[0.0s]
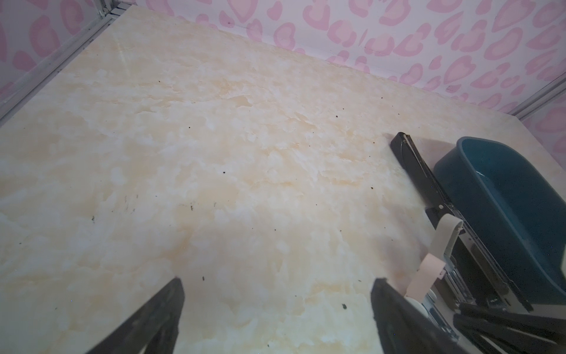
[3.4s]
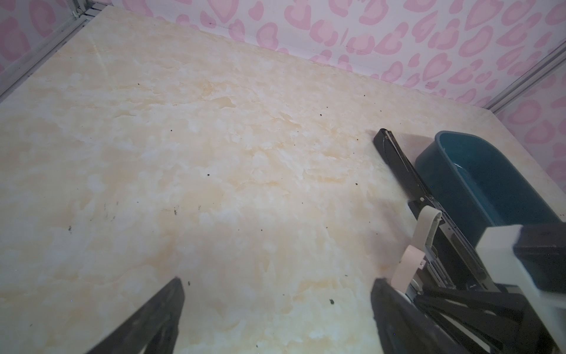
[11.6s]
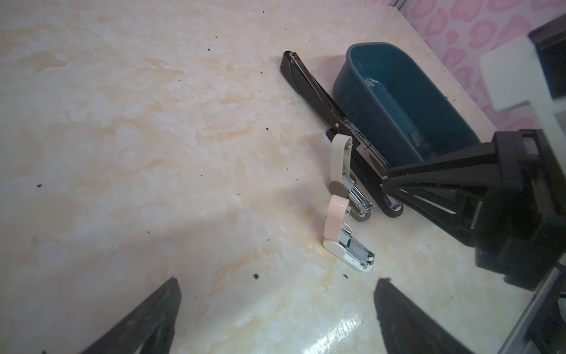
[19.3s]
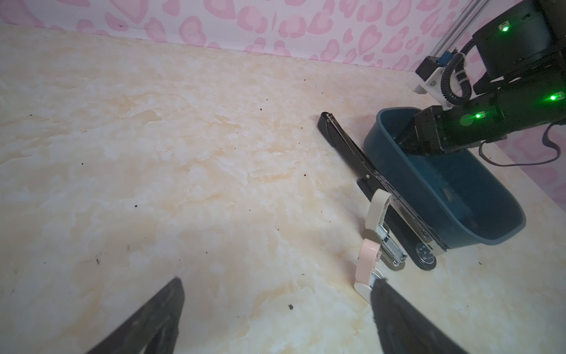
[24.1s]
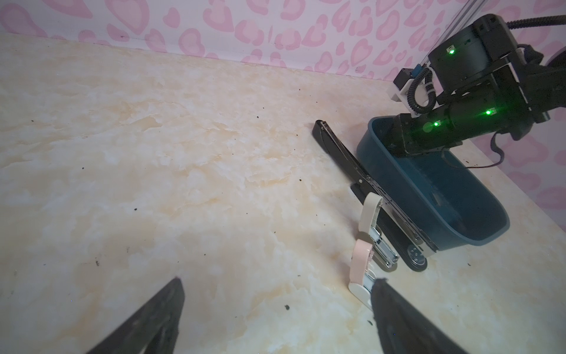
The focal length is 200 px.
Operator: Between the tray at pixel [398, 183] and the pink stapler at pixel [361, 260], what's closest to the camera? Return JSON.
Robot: {"estimate": "pink stapler"}
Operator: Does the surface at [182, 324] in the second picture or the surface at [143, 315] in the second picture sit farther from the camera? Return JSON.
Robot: {"estimate": "surface at [182, 324] in the second picture"}
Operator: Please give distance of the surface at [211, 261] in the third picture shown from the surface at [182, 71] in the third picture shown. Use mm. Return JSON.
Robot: {"estimate_mm": 236}
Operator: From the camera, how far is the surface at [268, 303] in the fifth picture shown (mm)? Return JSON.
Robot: {"estimate_mm": 220}
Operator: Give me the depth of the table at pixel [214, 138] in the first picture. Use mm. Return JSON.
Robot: {"estimate_mm": 296}
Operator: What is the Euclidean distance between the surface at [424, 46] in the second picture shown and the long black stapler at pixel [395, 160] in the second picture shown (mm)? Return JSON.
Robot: {"estimate_mm": 395}
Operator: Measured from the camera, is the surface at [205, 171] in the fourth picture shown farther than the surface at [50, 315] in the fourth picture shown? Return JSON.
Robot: {"estimate": true}
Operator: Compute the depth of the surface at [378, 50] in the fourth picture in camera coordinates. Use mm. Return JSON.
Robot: {"estimate_mm": 627}
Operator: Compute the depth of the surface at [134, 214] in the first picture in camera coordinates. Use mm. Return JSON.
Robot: {"estimate_mm": 217}
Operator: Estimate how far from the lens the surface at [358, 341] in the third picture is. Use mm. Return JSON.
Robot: {"estimate_mm": 201}
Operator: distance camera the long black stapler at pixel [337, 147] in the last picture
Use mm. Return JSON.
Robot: {"estimate_mm": 366}
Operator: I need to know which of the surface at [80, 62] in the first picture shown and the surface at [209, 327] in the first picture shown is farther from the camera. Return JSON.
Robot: {"estimate": "surface at [80, 62] in the first picture shown"}
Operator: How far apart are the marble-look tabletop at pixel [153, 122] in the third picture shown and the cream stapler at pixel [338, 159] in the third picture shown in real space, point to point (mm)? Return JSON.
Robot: {"estimate_mm": 218}
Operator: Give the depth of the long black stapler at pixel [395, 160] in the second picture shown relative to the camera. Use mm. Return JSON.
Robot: {"estimate_mm": 356}
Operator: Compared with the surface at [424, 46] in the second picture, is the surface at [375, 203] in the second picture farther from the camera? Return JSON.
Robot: {"estimate": false}
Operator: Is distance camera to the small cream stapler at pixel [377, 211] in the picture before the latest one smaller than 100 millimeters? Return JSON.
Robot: {"estimate": false}
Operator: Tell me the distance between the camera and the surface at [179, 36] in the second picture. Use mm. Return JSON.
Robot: {"estimate_mm": 423}
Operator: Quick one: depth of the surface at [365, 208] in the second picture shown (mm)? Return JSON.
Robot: {"estimate_mm": 306}
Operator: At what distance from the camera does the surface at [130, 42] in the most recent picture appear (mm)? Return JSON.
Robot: {"estimate_mm": 435}
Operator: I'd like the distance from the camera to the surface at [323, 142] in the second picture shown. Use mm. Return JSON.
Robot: {"estimate_mm": 361}
